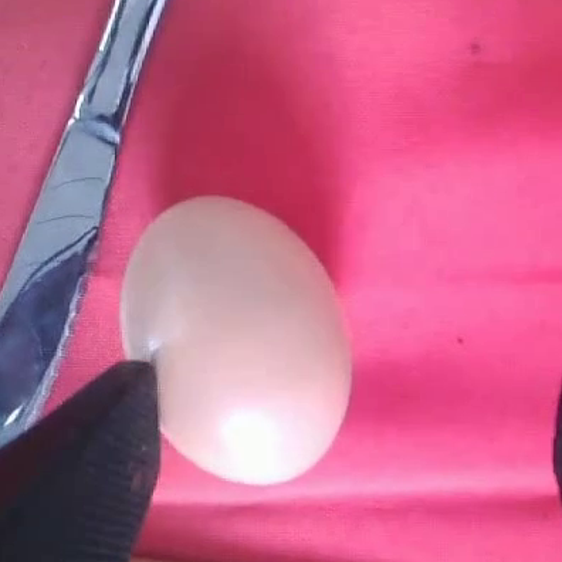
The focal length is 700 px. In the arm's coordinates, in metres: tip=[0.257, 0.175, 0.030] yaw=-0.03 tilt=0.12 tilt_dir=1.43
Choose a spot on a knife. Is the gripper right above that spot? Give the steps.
Knife: at (74, 203)
Going straight down, the gripper lands at: (359, 354)
Offset right in the picture ≈ -0.062 m
Offset up in the picture ≈ 0.026 m
Picture right, in the arm's axes = (cos(yaw), sin(yaw)) = (cos(-0.03), sin(-0.03)) = (1.000, -0.030)
Picture up, in the arm's axes = (-sin(yaw), cos(yaw)) = (0.030, 1.000)
Move = offset right * picture right + offset up * picture up = -0.062 * (1.000, -0.030) + 0.026 * (0.030, 1.000) = (-0.061, 0.028) m
Target = tip + move = (0.257, 0.175) + (-0.061, 0.028) = (0.196, 0.203) m
Distance to move = sqrt((-0.061)^2 + 0.028^2) = 0.067 m
Lined up (within 0.02 m)? 0.067 >= 0.02, so no
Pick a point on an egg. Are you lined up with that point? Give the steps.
Egg: at (236, 339)
Going straight down, the gripper lands at: (359, 354)
Offset right in the picture ≈ -0.023 m
Offset up in the picture ≈ 0.009 m
Picture right, in the arm's axes = (cos(yaw), sin(yaw)) = (cos(-0.03), sin(-0.03)) = (1.000, -0.030)
Picture up, in the arm's axes = (-sin(yaw), cos(yaw)) = (0.030, 1.000)
Move = offset right * picture right + offset up * picture up = -0.023 * (1.000, -0.030) + 0.009 * (0.030, 1.000) = (-0.023, 0.010) m
Target = tip + move = (0.257, 0.175) + (-0.023, 0.010) = (0.234, 0.185) m
Distance to move = sqrt((-0.023)^2 + 0.010^2) = 0.025 m
Lined up (within 0.02 m)? 0.025 >= 0.02, so no
